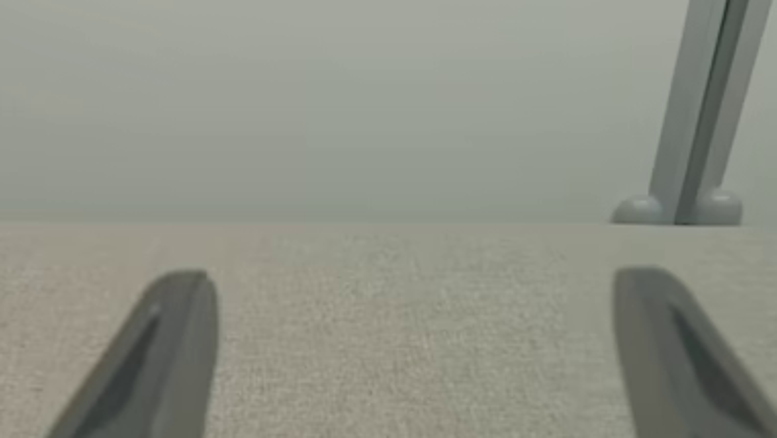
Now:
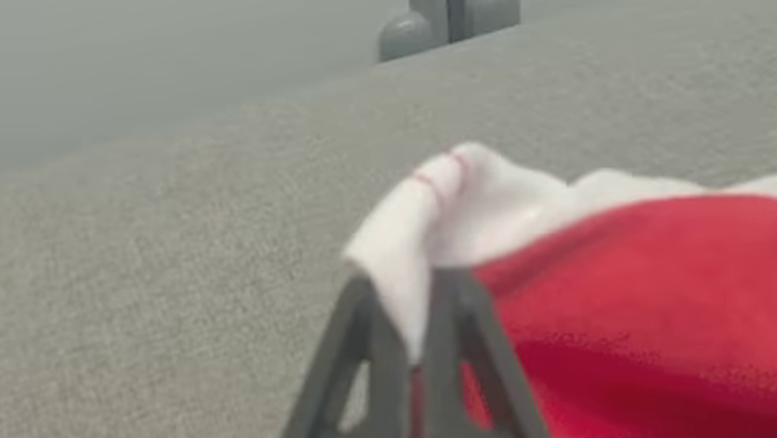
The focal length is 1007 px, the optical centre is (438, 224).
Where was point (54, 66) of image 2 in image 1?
[358, 156]
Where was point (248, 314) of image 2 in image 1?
[524, 359]
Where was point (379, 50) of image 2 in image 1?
[613, 215]
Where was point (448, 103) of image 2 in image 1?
[688, 266]
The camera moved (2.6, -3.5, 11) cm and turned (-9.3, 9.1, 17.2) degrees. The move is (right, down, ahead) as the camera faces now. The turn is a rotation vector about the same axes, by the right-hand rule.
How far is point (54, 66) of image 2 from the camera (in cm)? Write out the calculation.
Same point in image 1: (358, 156)
Lens distortion: small
With the camera's turn undone = (358, 156) rotated by (9.3, -9.1, -17.2) degrees = (149, 40)
Parallax in x = 149 - 54 = 95 px
Pixels from centre = 149 - 438 = -289 px
Depth = (focal length * move right - pixels from centre * move ahead) / parallax = (1007 * 2.6 - (-289) * 11) / 95 = (2618.2 - (-3179)) / 95 = 5797.2 / 95 = 61.0 cm
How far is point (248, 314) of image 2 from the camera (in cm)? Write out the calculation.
Same point in image 1: (524, 359)
Lens distortion: small
With the camera's turn undone = (524, 359) rotated by (9.3, -9.1, -17.2) degrees = (377, 189)
Parallax in x = 377 - 248 = 129 px
Pixels from centre = 377 - 438 = -61 px
Depth = (focal length * move right - pixels from centre * move ahead) / parallax = (1007 * 2.6 - (-61) * 11) / 129 = (2618.2 - (-671)) / 129 = 3289.2 / 129 = 25.5 cm
